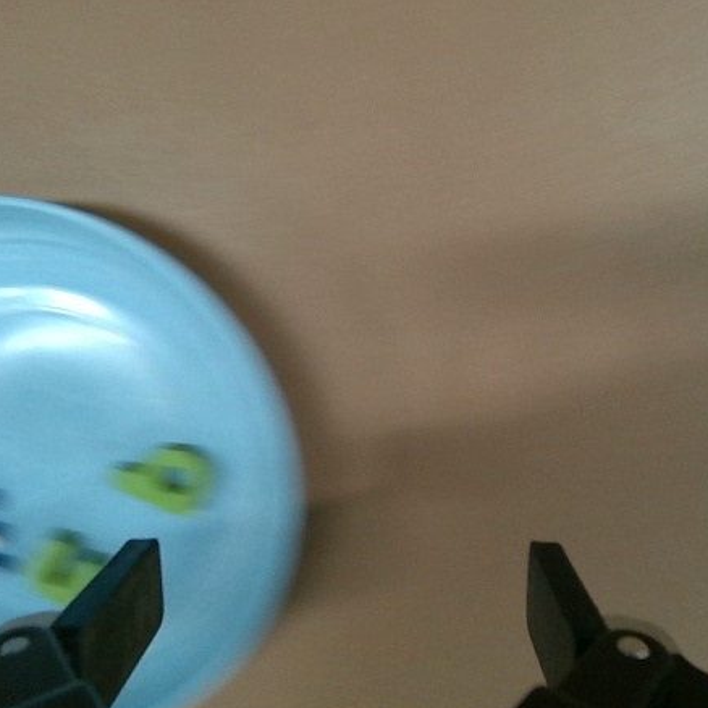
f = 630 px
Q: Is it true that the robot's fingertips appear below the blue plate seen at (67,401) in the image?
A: yes
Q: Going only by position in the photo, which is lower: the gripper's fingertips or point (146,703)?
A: point (146,703)
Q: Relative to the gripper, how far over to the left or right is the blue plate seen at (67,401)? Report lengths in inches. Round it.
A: 4 in to the left
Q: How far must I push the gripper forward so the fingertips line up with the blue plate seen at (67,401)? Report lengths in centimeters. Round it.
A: 7 cm
